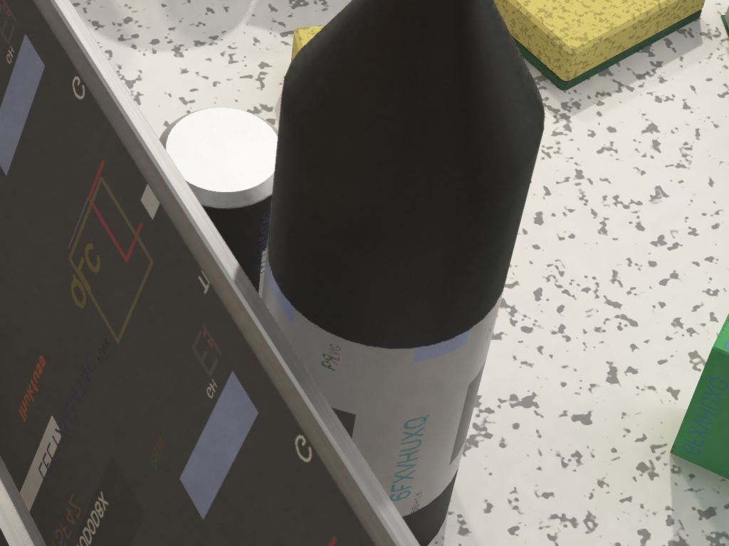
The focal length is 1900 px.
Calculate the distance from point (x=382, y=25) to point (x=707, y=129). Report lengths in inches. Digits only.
16.4

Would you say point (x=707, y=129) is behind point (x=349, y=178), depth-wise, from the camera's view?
Yes

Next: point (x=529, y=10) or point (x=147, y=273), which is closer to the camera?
point (x=147, y=273)

